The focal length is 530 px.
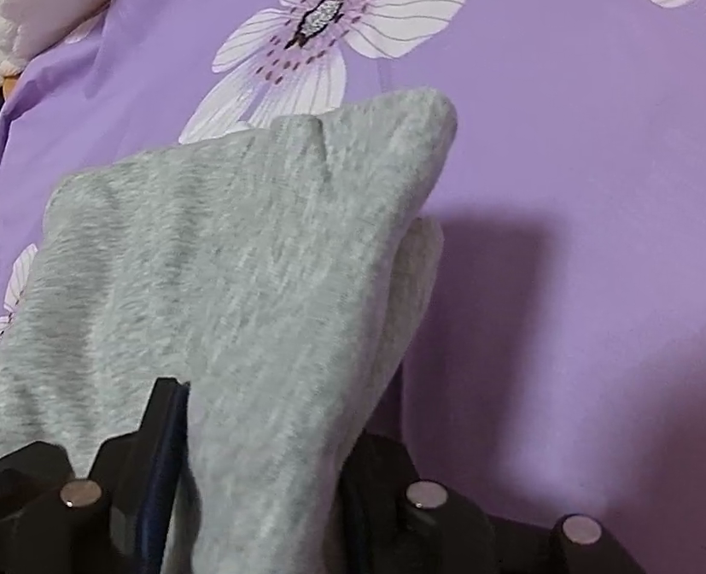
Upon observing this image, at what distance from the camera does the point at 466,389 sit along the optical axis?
12.9 cm

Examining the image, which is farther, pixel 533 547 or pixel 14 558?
pixel 533 547

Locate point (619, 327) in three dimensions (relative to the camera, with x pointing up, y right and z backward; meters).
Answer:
(-0.010, 0.063, -0.111)

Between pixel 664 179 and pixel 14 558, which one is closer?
pixel 14 558

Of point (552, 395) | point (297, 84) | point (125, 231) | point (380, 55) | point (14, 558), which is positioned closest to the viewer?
point (14, 558)

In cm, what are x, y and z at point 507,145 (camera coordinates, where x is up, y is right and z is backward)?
(4.4, 5.0, -15.7)

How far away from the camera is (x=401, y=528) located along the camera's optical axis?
8.1cm

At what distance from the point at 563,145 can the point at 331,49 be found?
0.166m

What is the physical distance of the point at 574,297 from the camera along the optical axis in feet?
0.398

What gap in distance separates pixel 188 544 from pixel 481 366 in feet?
0.266

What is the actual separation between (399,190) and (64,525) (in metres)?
0.093

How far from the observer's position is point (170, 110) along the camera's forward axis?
14.59 inches

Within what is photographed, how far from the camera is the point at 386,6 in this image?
252mm

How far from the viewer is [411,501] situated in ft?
0.270

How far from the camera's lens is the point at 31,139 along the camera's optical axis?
1.700ft

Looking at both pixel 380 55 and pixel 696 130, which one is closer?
pixel 696 130

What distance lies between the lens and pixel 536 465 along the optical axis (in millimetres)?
109

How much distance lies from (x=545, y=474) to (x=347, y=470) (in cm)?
4.7

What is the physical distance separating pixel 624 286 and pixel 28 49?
2.125ft

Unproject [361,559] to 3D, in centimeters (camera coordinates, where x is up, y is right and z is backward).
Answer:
(-4.4, 0.3, -7.6)

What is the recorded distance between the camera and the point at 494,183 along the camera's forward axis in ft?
0.504

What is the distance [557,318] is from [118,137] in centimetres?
41.6

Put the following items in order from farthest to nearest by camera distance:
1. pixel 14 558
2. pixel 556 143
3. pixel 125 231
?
1. pixel 125 231
2. pixel 556 143
3. pixel 14 558
